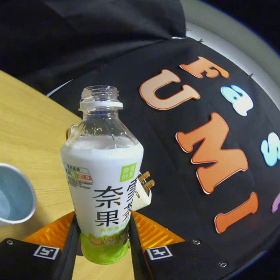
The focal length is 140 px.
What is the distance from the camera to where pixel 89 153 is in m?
0.07

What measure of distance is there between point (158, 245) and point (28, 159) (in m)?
0.33

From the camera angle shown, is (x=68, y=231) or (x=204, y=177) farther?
(x=204, y=177)

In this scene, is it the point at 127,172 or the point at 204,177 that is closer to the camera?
the point at 127,172

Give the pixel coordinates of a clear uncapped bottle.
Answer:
(102, 174)

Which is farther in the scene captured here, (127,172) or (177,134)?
(177,134)

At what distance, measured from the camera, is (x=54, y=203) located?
245 millimetres

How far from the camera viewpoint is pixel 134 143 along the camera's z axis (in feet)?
0.29

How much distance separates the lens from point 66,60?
0.72 meters

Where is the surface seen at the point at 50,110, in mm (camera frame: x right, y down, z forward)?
(-356, -150, 500)

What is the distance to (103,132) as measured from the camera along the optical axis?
0.08m

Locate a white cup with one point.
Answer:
(2, 196)

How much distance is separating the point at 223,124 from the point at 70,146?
0.76m

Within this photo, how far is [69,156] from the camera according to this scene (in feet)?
0.24

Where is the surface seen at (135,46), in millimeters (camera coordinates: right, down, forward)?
(29, -816, 888)

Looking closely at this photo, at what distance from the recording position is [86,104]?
83 mm

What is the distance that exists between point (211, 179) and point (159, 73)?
73.4 cm

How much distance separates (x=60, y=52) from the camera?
646mm

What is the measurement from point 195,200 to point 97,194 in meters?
0.63
